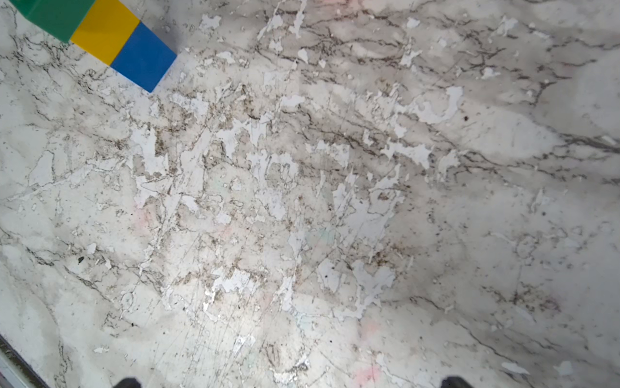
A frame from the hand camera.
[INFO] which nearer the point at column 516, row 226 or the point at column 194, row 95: the point at column 516, row 226
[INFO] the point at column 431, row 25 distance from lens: 19.9 cm
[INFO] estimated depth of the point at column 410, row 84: 19.7 cm
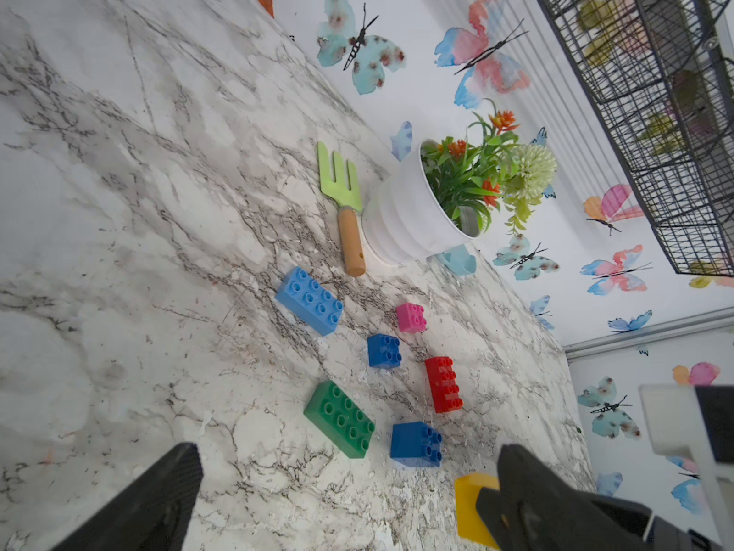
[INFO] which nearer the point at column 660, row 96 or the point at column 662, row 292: the point at column 660, row 96
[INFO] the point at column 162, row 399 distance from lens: 19.6 cm
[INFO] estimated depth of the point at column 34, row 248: 17.6 cm
